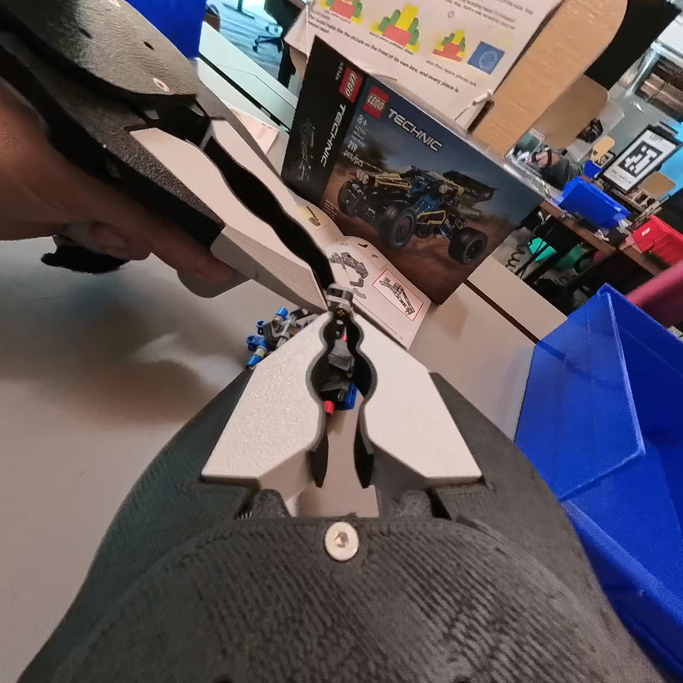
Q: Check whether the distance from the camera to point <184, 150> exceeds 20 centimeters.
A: nope
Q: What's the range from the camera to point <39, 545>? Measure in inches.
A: about 4.5 inches
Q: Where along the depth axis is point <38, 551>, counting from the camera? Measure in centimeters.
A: about 11.2 centimeters
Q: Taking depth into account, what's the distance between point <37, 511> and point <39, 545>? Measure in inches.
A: about 0.5 inches
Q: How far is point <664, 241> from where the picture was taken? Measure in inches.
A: about 45.5 inches
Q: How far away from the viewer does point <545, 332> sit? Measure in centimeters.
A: about 43.4 centimeters
